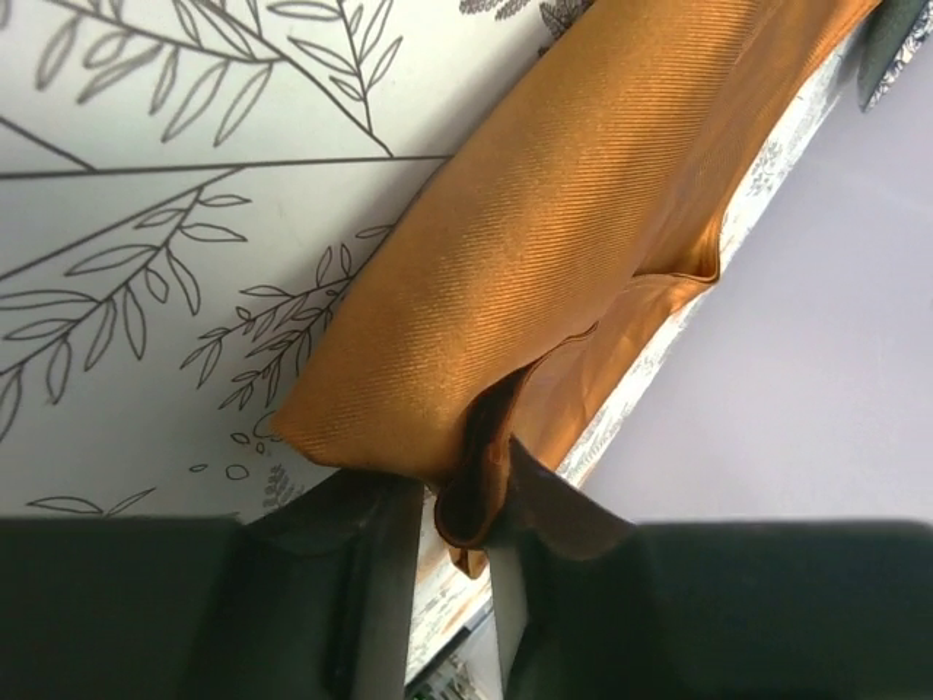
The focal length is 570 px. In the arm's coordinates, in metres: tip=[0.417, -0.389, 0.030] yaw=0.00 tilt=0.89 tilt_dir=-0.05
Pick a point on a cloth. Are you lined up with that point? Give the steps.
Cloth: at (522, 283)
Where the gripper would land, going straight down: (424, 405)
Gap right in the image ~ 0.003 m
Gap up in the image ~ 0.059 m
Image right, in the arm's axes = (cos(yaw), sin(yaw)) = (cos(0.00), sin(0.00)) = (1.000, 0.000)
Image up, in the arm's axes = (-sin(yaw), cos(yaw)) = (0.000, 1.000)
Move = gap right * image right + gap up * image up = 0.003 * (1.000, 0.000) + 0.059 * (0.000, 1.000) = (0.003, 0.059) m
New position = tip + move = (0.417, -0.389) + (0.003, 0.059) = (0.420, -0.330) m
Distance to move = sqrt(0.003**2 + 0.059**2) = 0.059 m
Lined up (within 0.02 m)? 0.059 >= 0.02, so no
